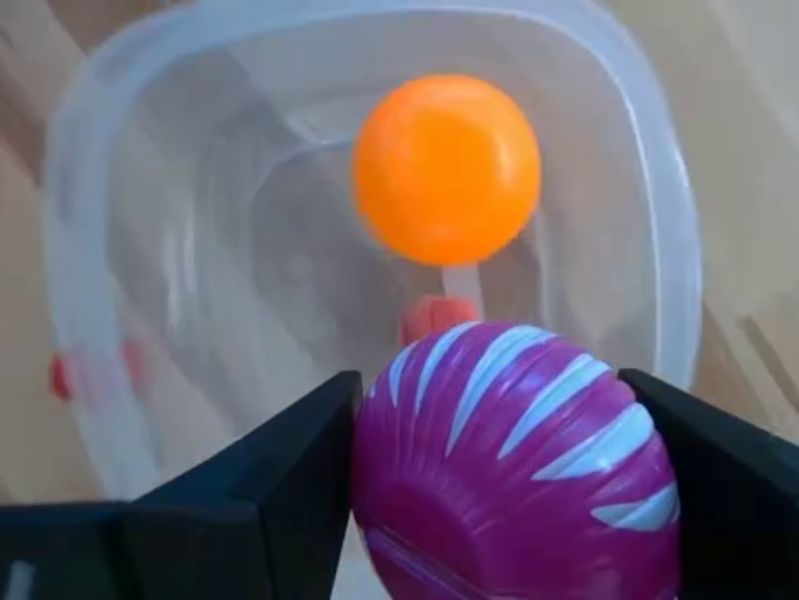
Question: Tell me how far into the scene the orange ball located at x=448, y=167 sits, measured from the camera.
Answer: 5.4 inches.

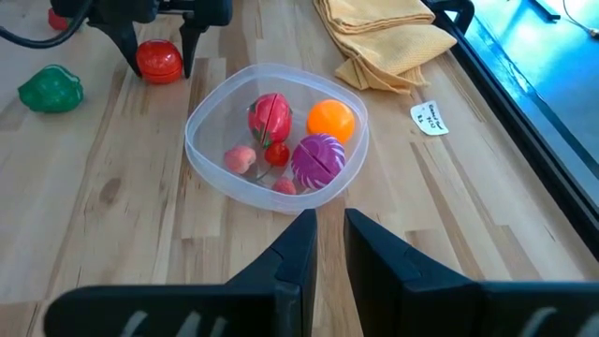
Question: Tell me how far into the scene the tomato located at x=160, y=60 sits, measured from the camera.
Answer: 15.0 inches.

